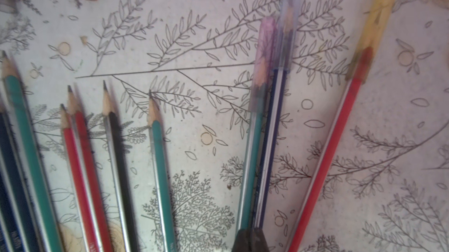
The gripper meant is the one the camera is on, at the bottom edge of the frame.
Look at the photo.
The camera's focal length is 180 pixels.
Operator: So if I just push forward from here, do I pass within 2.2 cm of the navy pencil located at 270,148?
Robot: No
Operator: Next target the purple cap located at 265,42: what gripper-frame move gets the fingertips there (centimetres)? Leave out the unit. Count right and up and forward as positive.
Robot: [+0.9, +8.8, +5.1]
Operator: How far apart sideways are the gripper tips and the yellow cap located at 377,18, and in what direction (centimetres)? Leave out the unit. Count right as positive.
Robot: +6.7
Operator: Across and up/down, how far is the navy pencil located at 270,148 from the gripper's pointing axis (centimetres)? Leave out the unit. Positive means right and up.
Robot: [+1.1, +3.8]
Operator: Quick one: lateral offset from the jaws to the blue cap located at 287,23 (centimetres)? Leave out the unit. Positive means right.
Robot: +2.1
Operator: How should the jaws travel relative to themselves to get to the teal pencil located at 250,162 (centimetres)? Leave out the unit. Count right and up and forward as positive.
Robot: [+0.0, +3.0, +2.5]
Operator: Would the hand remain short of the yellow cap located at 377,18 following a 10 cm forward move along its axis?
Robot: No
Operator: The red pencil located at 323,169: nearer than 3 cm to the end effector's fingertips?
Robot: No
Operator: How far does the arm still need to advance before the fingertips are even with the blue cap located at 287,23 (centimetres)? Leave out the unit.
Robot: 5.5
